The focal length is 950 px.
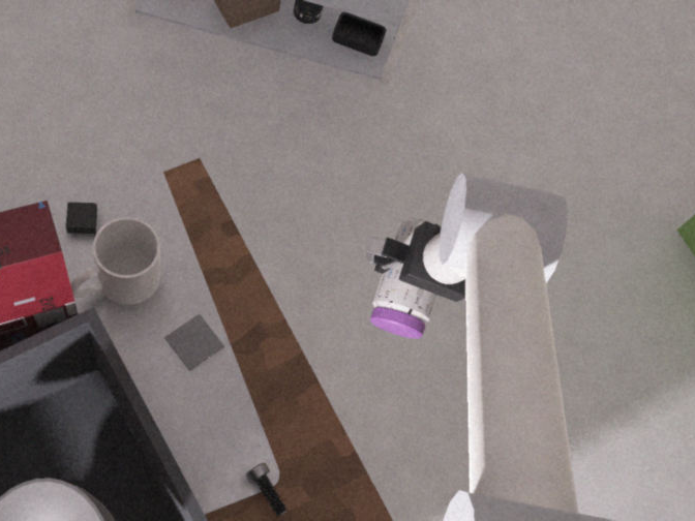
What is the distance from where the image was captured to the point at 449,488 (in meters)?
1.838

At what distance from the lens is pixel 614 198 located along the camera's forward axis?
2161 mm

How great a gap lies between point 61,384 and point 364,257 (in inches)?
41.46

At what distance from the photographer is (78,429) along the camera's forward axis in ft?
3.324

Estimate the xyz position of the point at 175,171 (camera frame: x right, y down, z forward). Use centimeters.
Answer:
(-21.1, -11.0, 115.6)

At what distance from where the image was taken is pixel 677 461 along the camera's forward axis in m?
1.942

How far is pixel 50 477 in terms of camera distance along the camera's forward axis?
0.989 meters

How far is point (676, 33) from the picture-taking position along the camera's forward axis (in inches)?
93.75

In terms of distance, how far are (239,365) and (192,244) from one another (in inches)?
6.23

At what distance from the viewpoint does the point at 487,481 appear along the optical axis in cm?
53.2

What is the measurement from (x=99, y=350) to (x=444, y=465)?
107.5 cm

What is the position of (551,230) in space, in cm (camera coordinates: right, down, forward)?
(16.1, -2.4, 75.6)

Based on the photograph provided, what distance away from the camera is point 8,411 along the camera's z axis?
0.993m

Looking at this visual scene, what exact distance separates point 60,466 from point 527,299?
0.575 meters

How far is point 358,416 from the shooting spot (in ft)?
6.105

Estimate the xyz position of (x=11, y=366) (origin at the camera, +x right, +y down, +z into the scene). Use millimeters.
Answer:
(-315, 100, 882)
